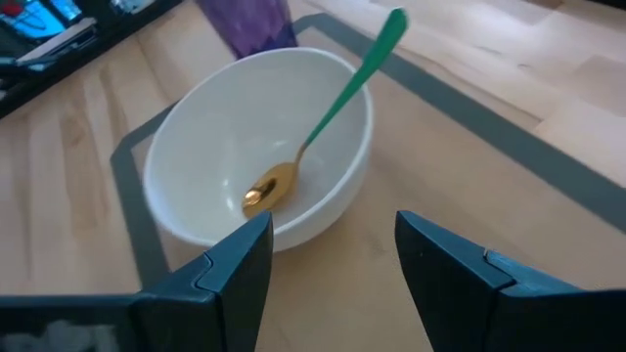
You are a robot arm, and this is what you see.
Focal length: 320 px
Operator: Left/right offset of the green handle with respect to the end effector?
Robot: 3.4 cm to the right
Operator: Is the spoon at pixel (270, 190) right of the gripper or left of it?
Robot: left
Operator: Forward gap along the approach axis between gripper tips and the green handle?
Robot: 8.5 cm
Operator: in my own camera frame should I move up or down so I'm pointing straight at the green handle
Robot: up
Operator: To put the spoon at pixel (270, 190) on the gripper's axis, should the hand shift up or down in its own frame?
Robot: down
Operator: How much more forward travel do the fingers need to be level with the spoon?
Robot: 11.3 cm
